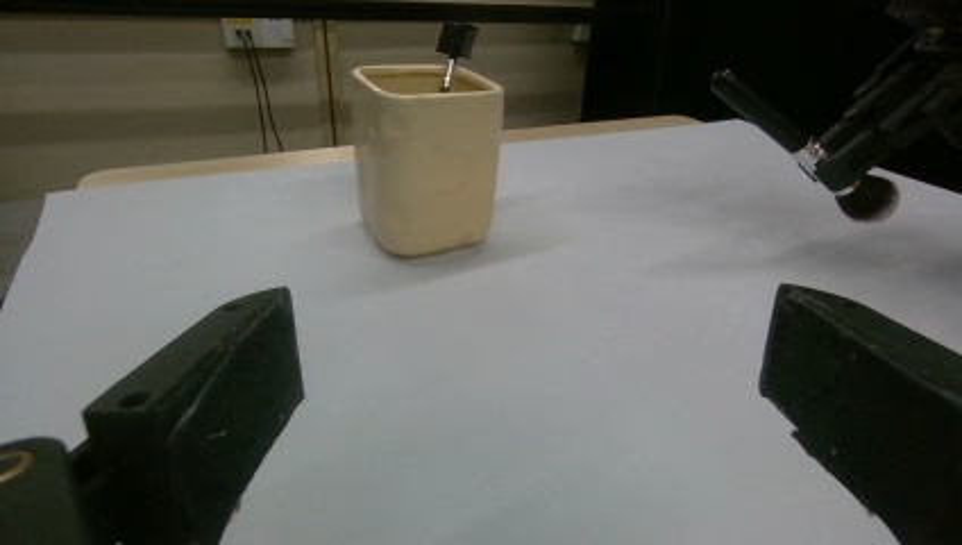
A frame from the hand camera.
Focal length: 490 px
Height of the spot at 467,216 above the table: 30 millimetres.
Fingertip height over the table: 111 millimetres.
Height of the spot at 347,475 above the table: 0 millimetres.
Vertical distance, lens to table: 177 millimetres.
